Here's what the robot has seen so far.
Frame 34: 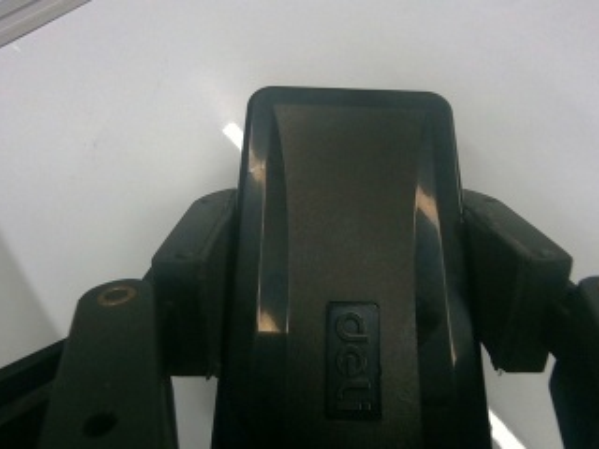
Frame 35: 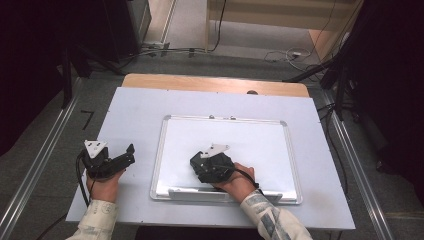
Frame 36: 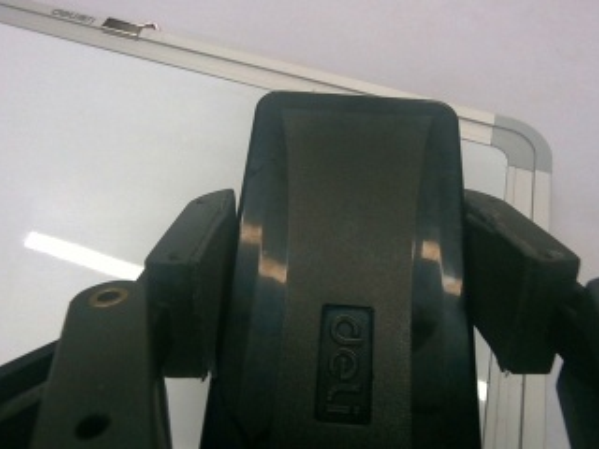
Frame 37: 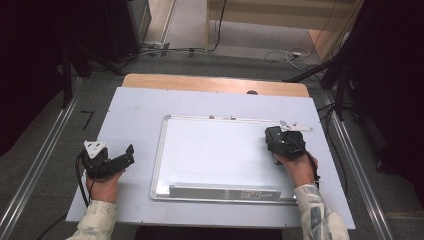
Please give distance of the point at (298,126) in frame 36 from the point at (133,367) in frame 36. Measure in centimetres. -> 6.0 centimetres
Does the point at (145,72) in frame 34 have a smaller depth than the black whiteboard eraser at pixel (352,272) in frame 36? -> no
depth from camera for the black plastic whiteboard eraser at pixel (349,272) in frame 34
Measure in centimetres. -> 7.9 centimetres
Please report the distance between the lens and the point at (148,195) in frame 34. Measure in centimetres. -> 12.7 centimetres
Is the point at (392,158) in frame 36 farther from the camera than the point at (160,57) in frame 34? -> no
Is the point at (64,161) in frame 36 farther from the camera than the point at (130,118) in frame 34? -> yes
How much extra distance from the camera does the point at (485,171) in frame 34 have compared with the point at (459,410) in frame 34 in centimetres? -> 5.7 centimetres
